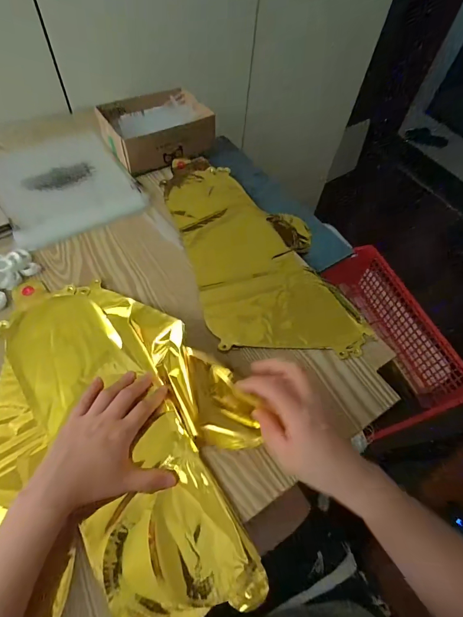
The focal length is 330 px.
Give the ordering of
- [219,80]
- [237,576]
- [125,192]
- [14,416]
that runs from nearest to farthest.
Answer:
[237,576] → [14,416] → [125,192] → [219,80]

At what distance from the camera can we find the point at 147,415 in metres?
0.371

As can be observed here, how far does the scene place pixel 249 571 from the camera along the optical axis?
1.014 ft

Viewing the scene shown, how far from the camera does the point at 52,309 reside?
0.447m

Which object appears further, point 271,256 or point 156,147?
point 156,147

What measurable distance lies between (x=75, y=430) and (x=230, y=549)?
0.191 meters

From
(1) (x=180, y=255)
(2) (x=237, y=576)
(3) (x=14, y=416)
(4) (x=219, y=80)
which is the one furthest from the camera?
(4) (x=219, y=80)

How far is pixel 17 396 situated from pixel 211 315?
248 mm

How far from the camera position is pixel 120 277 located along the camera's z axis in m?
0.485

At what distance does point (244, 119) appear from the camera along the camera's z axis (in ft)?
2.377

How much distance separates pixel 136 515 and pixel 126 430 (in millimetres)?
80

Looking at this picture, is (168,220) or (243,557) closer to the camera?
(243,557)

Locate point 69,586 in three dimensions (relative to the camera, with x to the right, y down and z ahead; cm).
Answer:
(-14.5, 25.0, 29.8)

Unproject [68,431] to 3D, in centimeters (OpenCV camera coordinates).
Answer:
(-16.6, 12.5, 33.8)

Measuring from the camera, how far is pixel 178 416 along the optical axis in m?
0.377

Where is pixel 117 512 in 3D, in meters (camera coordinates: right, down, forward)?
(-0.111, 0.200, 0.325)

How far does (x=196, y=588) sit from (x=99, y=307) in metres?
0.330

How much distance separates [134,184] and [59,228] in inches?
5.76

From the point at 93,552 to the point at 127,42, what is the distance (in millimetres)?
841

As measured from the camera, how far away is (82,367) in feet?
1.331

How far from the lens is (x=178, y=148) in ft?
2.012

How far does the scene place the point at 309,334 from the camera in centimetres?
44.8

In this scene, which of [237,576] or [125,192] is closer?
[237,576]
